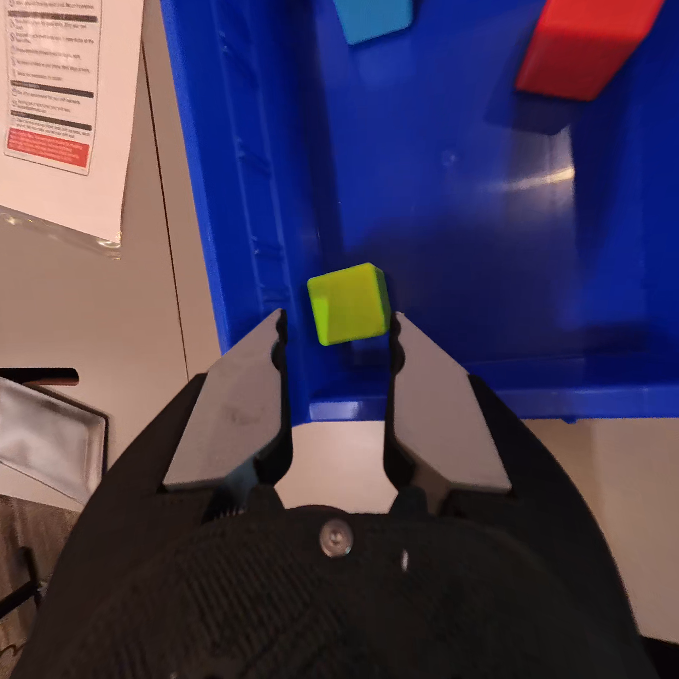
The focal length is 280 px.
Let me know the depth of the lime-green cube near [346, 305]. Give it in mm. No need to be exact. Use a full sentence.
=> The depth at the lime-green cube near [346, 305] is 164 millimetres.
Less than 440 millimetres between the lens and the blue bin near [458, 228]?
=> Yes
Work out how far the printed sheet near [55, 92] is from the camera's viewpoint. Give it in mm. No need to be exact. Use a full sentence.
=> The camera is separated from the printed sheet near [55, 92] by 268 millimetres.
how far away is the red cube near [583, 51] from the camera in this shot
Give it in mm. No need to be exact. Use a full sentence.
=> From the lens, the red cube near [583, 51] is about 126 millimetres away.
